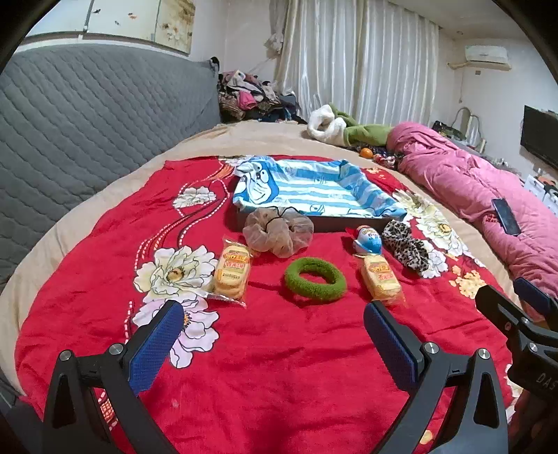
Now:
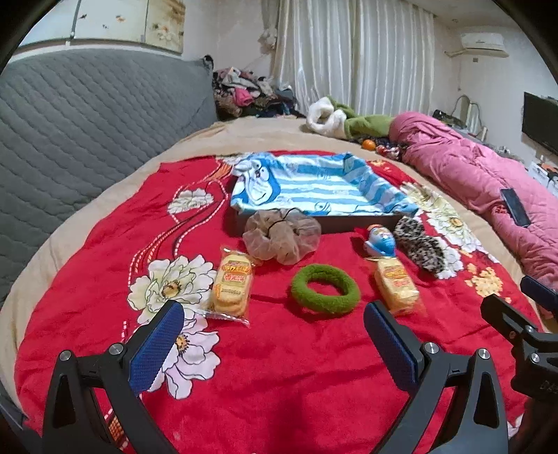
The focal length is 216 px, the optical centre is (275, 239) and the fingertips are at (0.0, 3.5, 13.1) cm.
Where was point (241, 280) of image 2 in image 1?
[241, 267]
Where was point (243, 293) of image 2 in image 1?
[241, 278]
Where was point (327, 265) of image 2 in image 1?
[318, 258]
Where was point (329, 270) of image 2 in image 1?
[319, 263]
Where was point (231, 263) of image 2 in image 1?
[231, 252]
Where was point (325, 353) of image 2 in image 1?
[313, 333]
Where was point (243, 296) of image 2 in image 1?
[242, 281]
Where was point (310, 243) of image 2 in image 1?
[303, 240]
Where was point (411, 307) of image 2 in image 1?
[394, 299]
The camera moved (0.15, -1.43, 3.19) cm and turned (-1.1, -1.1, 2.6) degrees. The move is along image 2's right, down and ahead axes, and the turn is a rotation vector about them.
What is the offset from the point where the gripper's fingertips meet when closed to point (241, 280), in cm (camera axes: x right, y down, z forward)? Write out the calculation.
In image 1: (241, 267)
Lens distortion: small
Without the rotation = (241, 267) rotated by (1.1, 1.1, -2.6) degrees = (247, 264)
Parallax in y = 264 - 280 = -16 px
Pixels from centre = 264 - 239 = 25 px
Depth = (focal length * move down - pixels from centre * move ahead) / parallax = (216 * (-1.43) - 25 * 3.19) / (-16) = (-308.88 - 79.75) / (-16) = -388.63 / (-16) = 24.3 cm
Right of the camera: about -3.9 cm
Down from the camera: about 4.8 cm
From the fingertips = (right, down, depth) - fingertips = (-3.9, 4.8, 24.3) - (0.0, 3.5, 13.1) = (-3.9, 1.3, 11.2) cm
Would the fingertips close on that exact spot? no
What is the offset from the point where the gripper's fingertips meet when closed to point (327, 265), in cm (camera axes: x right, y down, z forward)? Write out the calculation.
In image 1: (318, 258)
Lens distortion: small
Without the rotation = (318, 258) rotated by (1.1, 1.1, -2.6) degrees = (323, 252)
Parallax in y = 252 - 265 = -13 px
Pixels from centre = 252 - 239 = 13 px
Depth = (focal length * move down - pixels from centre * move ahead) / parallax = (216 * (-1.43) - 13 * 3.19) / (-13) = (-308.88 - 41.47) / (-13) = -350.35 / (-13) = 27.0 cm
Right of the camera: about 6.7 cm
Down from the camera: about 3.3 cm
From the fingertips = (right, down, depth) - fingertips = (6.7, 3.3, 27.0) - (0.0, 3.5, 13.1) = (6.7, -0.2, 13.9) cm
Would the fingertips close on that exact spot? no
